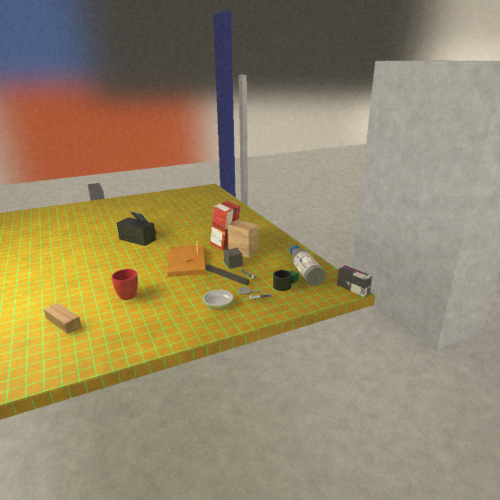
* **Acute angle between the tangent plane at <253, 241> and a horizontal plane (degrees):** 90
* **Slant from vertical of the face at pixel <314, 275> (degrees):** 0
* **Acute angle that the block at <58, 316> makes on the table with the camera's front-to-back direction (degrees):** 51
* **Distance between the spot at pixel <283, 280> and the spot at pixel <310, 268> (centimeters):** 7
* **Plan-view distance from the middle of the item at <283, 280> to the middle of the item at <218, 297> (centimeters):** 17
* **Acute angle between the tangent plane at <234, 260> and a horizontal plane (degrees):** 89
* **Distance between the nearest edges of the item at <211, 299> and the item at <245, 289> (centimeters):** 3
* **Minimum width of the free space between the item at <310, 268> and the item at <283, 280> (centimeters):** 3
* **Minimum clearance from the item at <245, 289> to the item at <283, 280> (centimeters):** 4
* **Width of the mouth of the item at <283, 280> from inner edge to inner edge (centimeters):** 4
